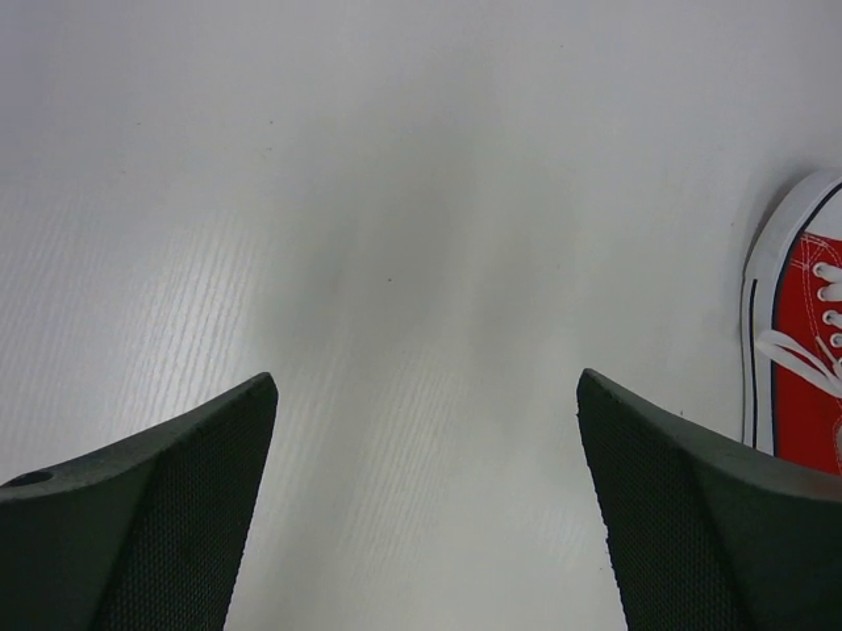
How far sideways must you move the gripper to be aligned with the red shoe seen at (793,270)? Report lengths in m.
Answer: 0.246 m to the right.
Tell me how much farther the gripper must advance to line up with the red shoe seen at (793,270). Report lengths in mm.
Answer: 160 mm.
